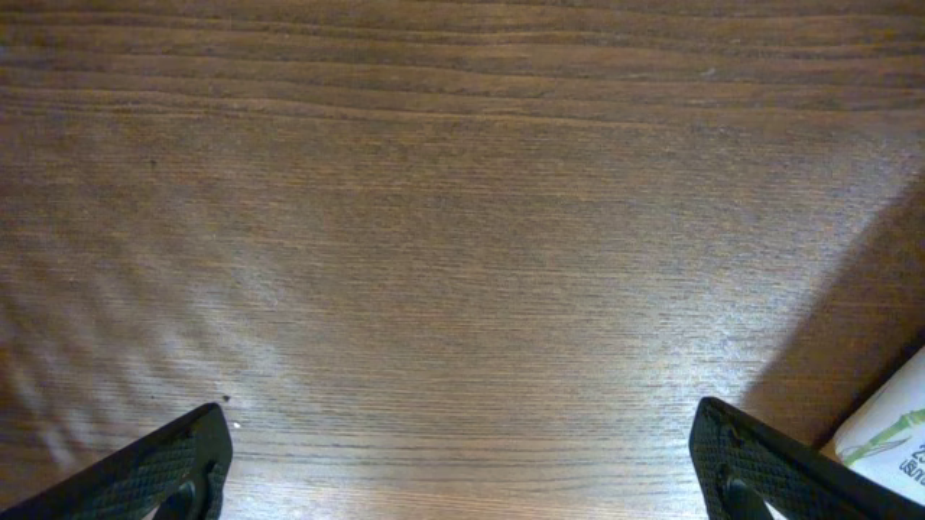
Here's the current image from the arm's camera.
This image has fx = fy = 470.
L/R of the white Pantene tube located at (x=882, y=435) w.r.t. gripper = Right.
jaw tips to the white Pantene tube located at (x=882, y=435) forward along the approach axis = 0.067 meters.
